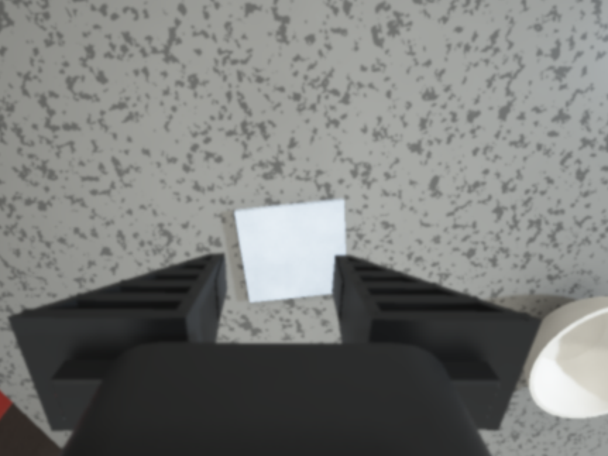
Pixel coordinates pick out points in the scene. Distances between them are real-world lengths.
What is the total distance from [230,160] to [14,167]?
0.117 m

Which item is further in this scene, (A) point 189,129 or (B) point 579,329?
(B) point 579,329

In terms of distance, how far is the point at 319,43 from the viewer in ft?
0.564

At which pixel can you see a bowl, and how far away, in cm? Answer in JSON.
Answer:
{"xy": [590, 357], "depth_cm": 27.0}

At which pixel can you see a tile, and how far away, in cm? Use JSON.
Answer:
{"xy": [291, 247], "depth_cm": 21.3}

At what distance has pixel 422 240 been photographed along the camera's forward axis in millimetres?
224

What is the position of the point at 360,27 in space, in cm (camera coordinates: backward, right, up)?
(-17.1, 2.7, 9.8)

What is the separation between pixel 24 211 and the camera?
0.192 m

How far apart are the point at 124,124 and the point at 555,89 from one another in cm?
23.0

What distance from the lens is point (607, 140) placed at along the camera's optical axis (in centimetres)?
20.7

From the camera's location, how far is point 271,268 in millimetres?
218

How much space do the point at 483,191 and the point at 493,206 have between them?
0.043 ft

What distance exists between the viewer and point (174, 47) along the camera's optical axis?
0.546 feet

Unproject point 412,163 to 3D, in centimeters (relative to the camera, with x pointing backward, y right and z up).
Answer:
(-20.2, 6.2, 3.7)

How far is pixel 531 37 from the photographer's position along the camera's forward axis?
181mm

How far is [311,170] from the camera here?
0.650ft

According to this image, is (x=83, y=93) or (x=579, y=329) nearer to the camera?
(x=83, y=93)

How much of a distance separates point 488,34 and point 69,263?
0.267 metres

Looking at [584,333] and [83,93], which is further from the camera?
[584,333]
